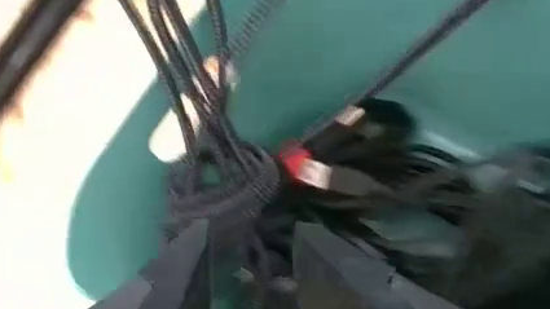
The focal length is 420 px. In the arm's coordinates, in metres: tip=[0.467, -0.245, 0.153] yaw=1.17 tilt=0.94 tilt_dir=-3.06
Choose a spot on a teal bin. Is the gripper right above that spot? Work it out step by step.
Teal bin: at (526, 80)
Spot straight below the gripper: (380, 292)
Gap right in the image: about 0.078 m
Gap up in the image: about 0.071 m
Image right, in the arm's axes = (cos(yaw), sin(yaw)) = (cos(1.17), sin(1.17)) = (0.390, 0.921)
Image up, in the arm's axes = (-sin(yaw), cos(yaw)) = (-0.921, 0.390)
Move = gap right * image right + gap up * image up = 0.078 * (0.390, 0.921) + 0.071 * (-0.921, 0.390) = (-0.035, 0.100) m
New position = tip + move = (0.467, -0.245) + (-0.035, 0.100) = (0.432, -0.145) m
Length of the move = sqrt((-0.035)^2 + 0.100^2) = 0.106 m
Lined up (within 0.02 m)? 0.106 >= 0.02, so no
